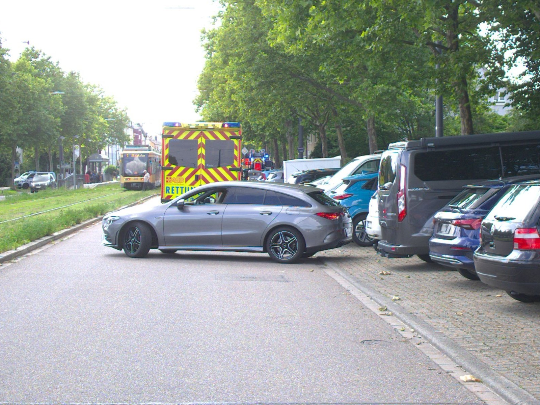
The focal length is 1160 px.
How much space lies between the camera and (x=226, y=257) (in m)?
21.5

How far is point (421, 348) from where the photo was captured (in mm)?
10477

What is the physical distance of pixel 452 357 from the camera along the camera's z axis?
32.8 feet

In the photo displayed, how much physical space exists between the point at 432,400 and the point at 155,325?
4.48m

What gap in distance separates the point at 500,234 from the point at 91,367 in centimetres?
507

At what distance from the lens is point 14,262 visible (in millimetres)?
19307

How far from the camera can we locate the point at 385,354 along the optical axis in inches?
399

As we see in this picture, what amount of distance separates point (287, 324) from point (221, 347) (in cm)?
178

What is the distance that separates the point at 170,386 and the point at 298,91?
5761 cm

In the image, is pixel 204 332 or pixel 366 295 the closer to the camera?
pixel 204 332

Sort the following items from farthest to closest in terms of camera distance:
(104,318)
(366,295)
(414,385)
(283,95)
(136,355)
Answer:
(283,95)
(366,295)
(104,318)
(136,355)
(414,385)

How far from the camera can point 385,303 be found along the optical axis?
14070 mm

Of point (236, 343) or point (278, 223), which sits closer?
point (236, 343)

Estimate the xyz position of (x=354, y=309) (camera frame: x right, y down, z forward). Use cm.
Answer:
(98, 123, 1335)

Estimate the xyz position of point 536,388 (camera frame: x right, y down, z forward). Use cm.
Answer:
(193, 134, 836)

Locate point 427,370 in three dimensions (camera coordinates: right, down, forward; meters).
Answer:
(1.26, 1.34, 9.25)

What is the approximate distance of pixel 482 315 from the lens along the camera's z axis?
40.1 feet

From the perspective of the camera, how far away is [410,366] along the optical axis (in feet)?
31.2

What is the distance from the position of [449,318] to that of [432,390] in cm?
386

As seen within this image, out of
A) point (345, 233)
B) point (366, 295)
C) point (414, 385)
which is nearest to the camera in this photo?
point (414, 385)

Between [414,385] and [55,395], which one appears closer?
[55,395]

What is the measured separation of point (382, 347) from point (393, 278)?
6.52 m

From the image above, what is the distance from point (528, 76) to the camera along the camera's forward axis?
43875mm
